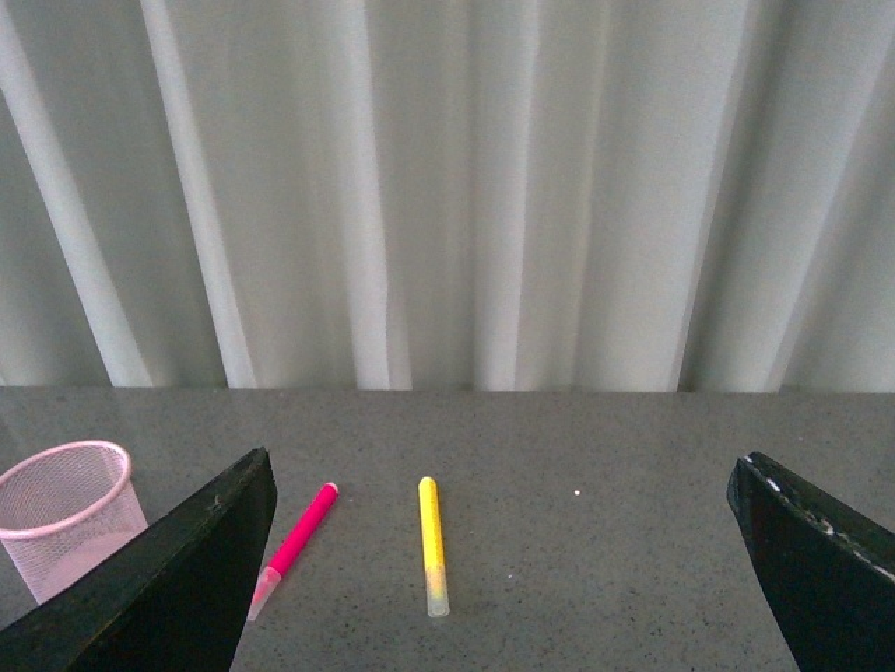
- the pink pen distance along gripper axis: 0.196 meters
- the pink pen sideways correction: Left by 0.141 meters
- Hand cam up/down from the tool axis for the pink pen: Down
